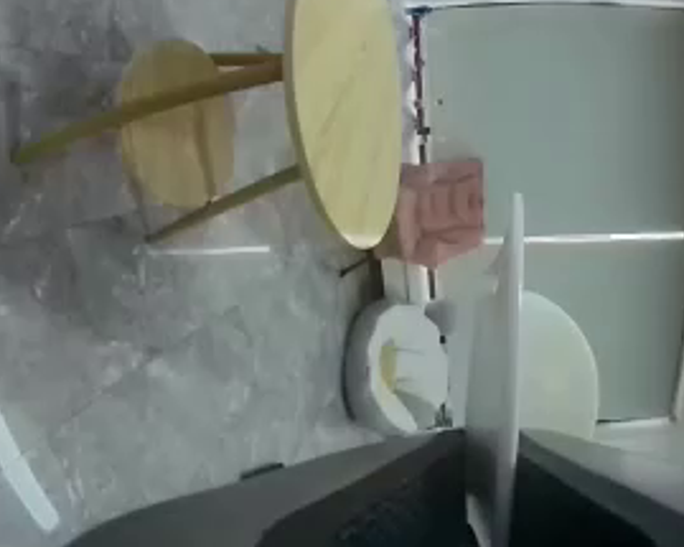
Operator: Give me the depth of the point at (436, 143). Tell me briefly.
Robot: Close to 2.47 metres.
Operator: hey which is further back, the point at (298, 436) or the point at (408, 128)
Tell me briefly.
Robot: The point at (408, 128) lies farther out.
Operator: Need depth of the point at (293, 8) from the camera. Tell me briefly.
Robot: Estimated at 0.42 metres.
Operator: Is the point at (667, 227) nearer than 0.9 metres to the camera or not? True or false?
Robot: False.
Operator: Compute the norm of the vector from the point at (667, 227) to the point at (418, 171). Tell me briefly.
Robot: Somewhere around 1.87 metres.
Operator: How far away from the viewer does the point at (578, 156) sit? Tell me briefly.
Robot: Around 2.15 metres.
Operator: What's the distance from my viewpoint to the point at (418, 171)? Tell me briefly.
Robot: Close to 2.06 metres.
